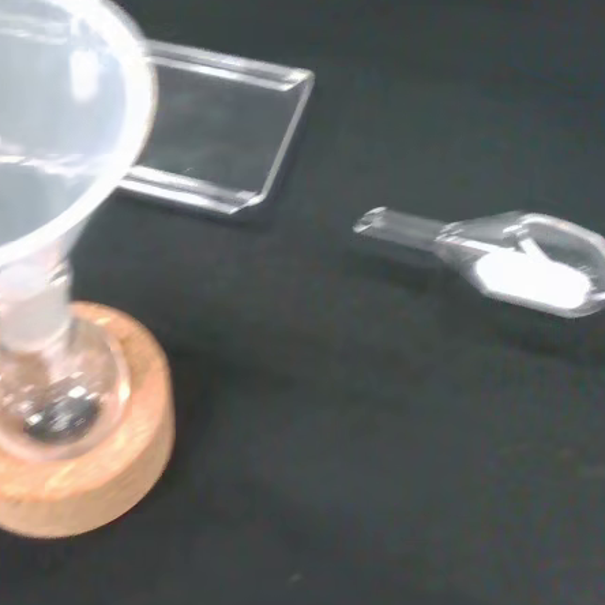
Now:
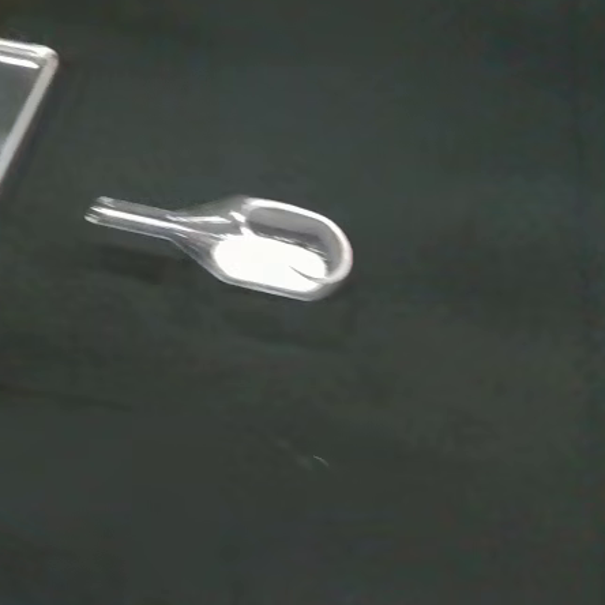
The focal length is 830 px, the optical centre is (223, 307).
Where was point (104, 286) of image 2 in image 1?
[372, 292]
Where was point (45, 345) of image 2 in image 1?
[323, 341]
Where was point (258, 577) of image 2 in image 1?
[547, 570]
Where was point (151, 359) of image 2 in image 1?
[424, 361]
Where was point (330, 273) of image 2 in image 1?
[597, 291]
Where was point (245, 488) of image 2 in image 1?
[527, 488]
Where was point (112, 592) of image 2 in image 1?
[408, 570]
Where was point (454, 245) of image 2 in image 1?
out of view
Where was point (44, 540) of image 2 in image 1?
[340, 516]
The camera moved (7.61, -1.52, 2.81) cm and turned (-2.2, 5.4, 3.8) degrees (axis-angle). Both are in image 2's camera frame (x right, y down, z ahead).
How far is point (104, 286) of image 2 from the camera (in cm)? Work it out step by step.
In image 1: (372, 292)
Lens distortion: small
Without the rotation = (372, 292) rotated by (2.2, -5.4, -3.8) degrees = (290, 253)
Disparity in x = 290 - 104 = 186 px
Pixels from centre = 290 - 223 = 67 px
Depth = (focal length * move right - pixels from centre * move ahead) / disparity = (830 * 7.61 - 67 * 2.81) / 186 = (6316.3 - 188.27) / 186 = 6128.03 / 186 = 32.9 cm
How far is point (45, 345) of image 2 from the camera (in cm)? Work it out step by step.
In image 1: (323, 341)
Lens distortion: small
Without the rotation = (323, 341) rotated by (2.2, -5.4, -3.8) degrees = (245, 305)
Disparity in x = 245 - 45 = 200 px
Pixels from centre = 245 - 223 = 22 px
Depth = (focal length * move right - pixels from centre * move ahead) / disparity = (830 * 7.61 - 22 * 2.81) / 200 = (6316.3 - 61.82) / 200 = 6254.48 / 200 = 31.3 cm
